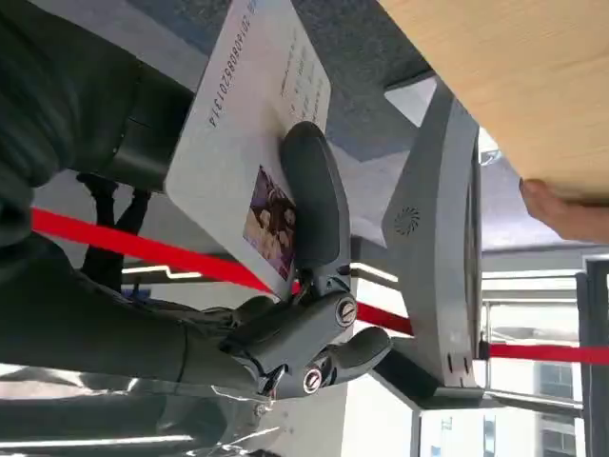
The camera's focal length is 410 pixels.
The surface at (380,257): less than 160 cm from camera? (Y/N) N
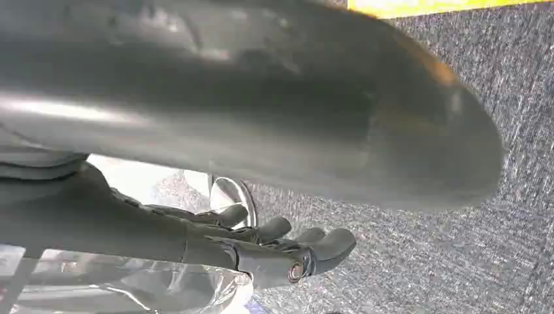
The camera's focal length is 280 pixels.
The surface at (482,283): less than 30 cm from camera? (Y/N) N
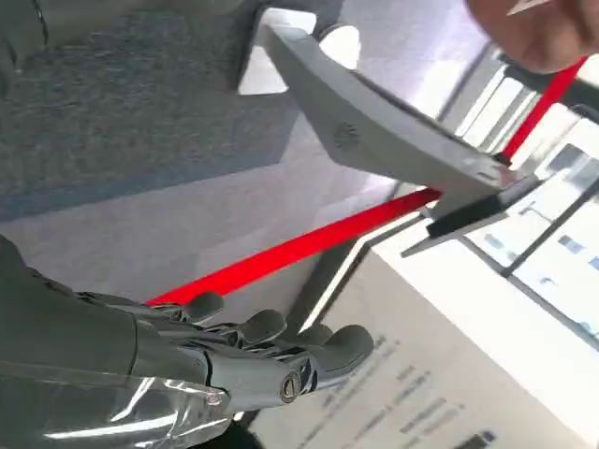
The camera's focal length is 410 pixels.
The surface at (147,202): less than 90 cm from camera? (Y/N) N
